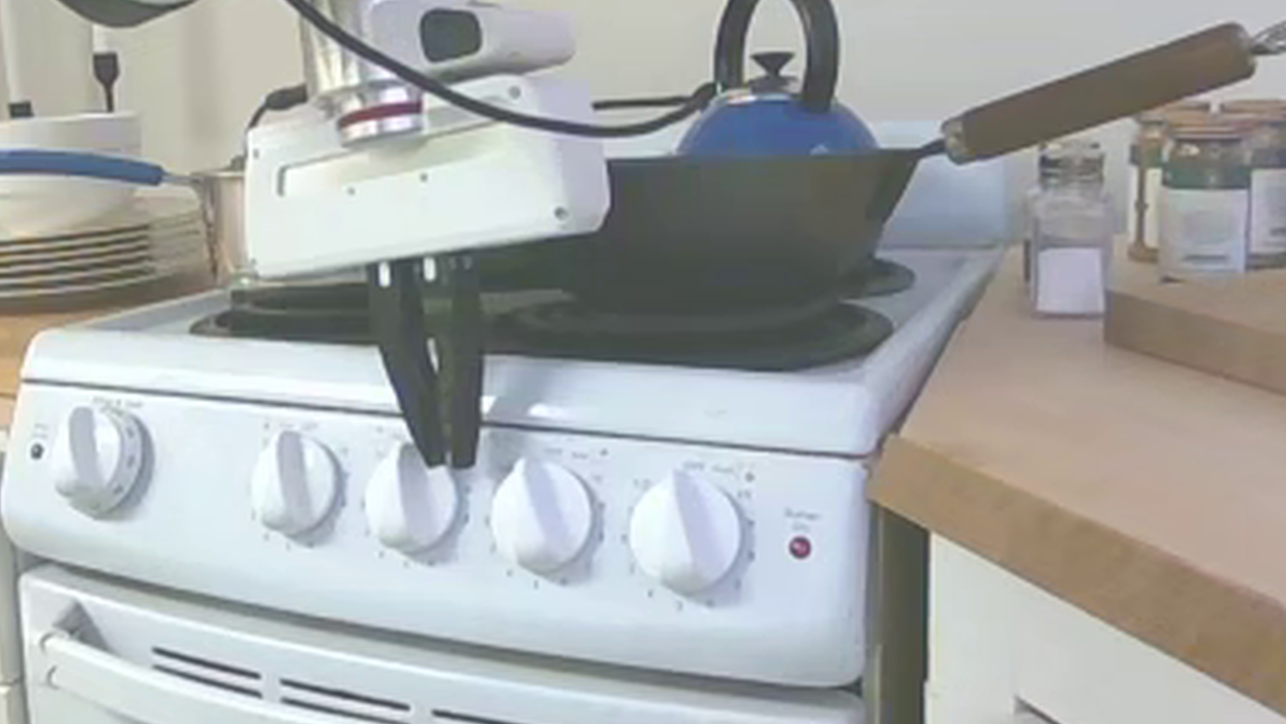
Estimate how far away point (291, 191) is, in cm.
68.5
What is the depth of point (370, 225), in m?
0.65
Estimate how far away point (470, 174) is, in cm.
61.2
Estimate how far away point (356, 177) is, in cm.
65.4
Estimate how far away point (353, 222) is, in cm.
65.6
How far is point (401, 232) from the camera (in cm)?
63.8
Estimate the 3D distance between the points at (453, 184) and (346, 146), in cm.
6.8
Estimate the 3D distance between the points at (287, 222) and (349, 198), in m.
0.04
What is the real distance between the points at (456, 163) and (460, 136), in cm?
1.3
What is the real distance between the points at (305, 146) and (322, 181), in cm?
1.9
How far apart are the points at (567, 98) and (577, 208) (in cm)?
5.0
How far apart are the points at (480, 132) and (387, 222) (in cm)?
6.7
